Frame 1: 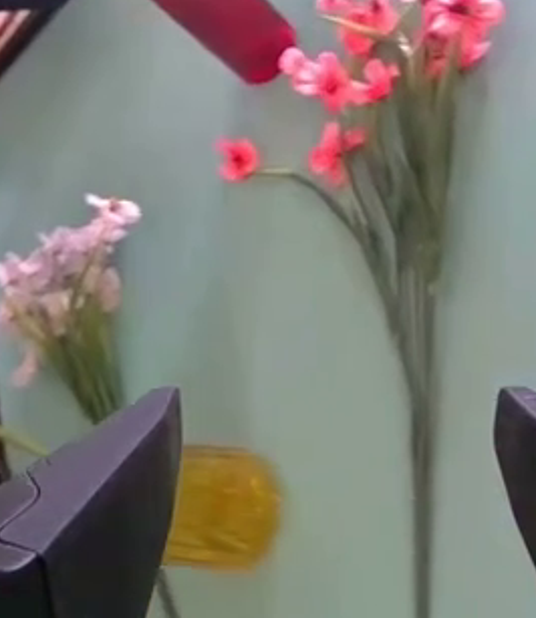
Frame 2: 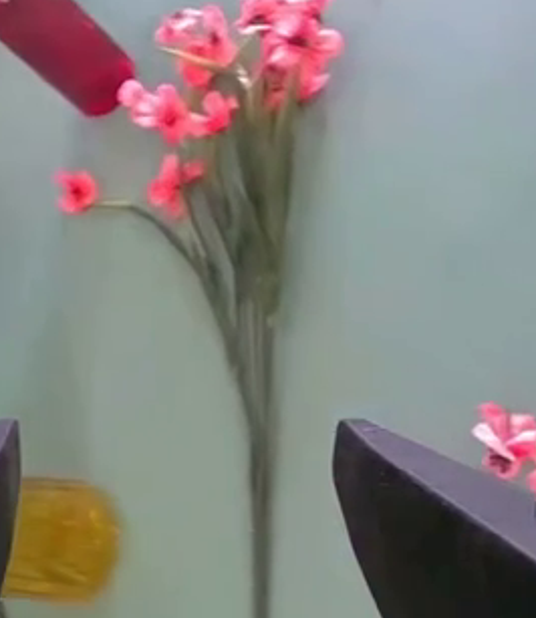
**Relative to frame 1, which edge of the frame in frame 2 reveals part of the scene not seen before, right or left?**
right

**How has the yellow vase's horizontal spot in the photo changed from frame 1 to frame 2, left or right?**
left

